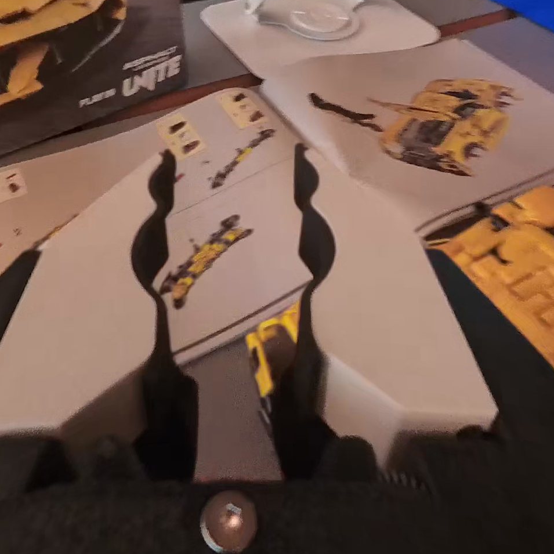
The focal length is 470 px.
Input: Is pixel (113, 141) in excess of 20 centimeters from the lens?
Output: Yep
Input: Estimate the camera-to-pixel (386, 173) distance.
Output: 33.7 centimeters
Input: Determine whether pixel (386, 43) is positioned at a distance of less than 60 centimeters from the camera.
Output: Yep
